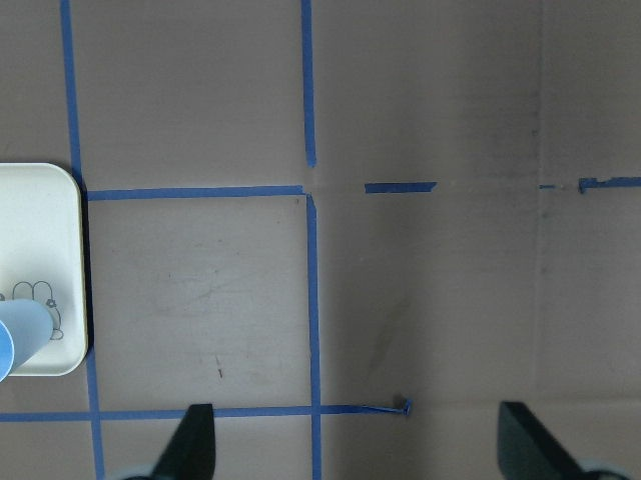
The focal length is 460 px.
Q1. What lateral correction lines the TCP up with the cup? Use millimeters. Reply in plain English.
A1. For the fingers to line up with the cup, the hand should shift 297 mm to the left.

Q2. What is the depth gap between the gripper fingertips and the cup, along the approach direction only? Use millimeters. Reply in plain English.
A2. In the pointing direction, the distance still to close between the jaws and the cup is 278 mm.

